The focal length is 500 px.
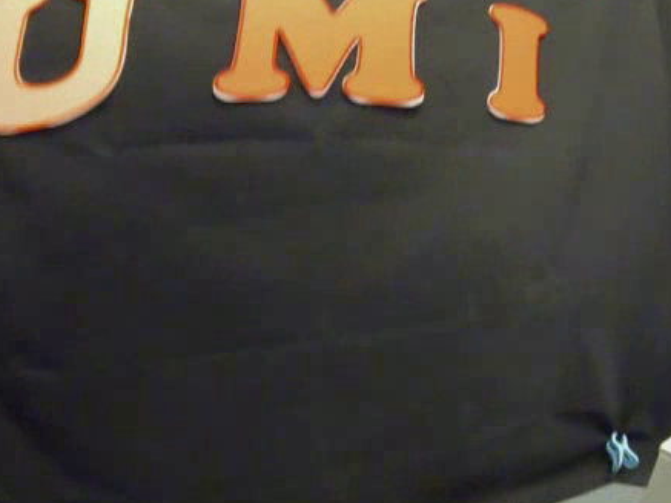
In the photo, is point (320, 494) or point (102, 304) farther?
point (320, 494)

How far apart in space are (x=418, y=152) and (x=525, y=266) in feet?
1.064

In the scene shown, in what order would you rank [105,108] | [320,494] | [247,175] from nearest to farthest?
[105,108] → [247,175] → [320,494]

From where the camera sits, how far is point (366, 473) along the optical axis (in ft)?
3.073

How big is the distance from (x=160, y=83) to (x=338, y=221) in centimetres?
38.5

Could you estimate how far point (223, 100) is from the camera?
2.427 feet

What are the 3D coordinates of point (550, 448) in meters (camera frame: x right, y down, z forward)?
(0.525, 0.531, 1.021)

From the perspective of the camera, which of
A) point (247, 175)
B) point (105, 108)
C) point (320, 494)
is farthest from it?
point (320, 494)

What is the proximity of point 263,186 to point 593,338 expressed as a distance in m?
0.768

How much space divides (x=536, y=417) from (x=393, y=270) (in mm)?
537

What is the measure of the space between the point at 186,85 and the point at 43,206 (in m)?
0.286

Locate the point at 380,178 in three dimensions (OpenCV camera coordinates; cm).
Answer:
(7.2, -14.0, 81.6)

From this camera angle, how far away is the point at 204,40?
0.669 m

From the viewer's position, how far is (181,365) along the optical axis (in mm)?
778

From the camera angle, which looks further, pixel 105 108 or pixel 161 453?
pixel 161 453

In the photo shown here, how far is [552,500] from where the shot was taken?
105.5 centimetres

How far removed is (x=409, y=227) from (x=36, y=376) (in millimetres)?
700

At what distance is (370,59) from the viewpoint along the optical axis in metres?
0.778

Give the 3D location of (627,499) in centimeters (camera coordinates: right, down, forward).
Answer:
(82.3, 75.7, 103.2)

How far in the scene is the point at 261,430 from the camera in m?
0.854

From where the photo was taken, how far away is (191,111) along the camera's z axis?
2.301 feet

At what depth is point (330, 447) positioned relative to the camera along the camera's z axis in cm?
90.2

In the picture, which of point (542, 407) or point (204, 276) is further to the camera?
point (542, 407)
